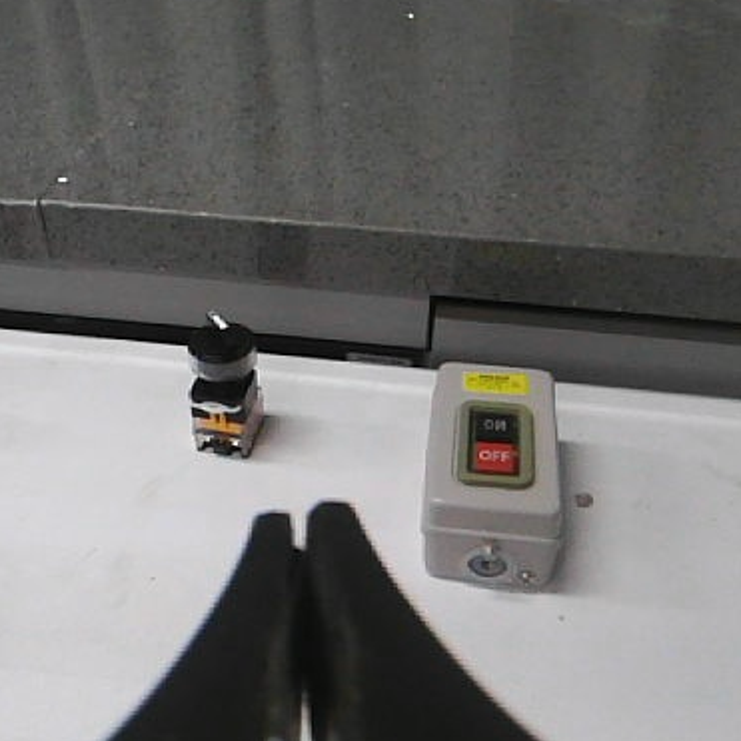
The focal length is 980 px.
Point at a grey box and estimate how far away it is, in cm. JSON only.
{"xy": [494, 504], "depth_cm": 40.4}
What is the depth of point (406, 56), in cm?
68.0
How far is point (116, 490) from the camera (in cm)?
48.3
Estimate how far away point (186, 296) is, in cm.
55.7
